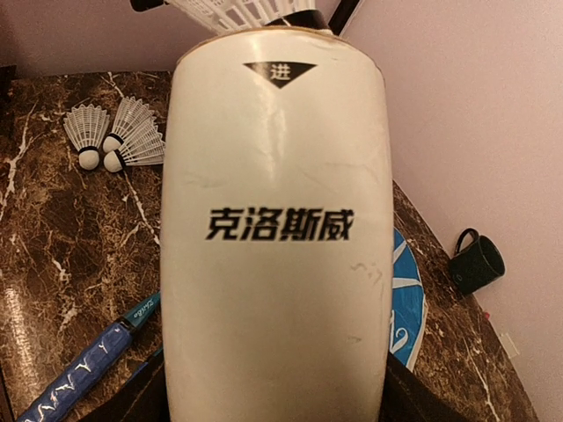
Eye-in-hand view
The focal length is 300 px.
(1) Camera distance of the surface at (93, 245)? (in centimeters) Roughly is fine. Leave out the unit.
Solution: 28
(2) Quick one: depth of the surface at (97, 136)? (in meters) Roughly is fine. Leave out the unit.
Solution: 0.33
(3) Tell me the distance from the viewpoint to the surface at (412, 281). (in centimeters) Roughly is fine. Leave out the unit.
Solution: 40
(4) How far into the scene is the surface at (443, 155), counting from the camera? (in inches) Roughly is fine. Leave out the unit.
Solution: 22
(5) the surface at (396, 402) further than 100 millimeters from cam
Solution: no
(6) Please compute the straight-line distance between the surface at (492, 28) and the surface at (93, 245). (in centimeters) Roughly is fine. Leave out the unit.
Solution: 74
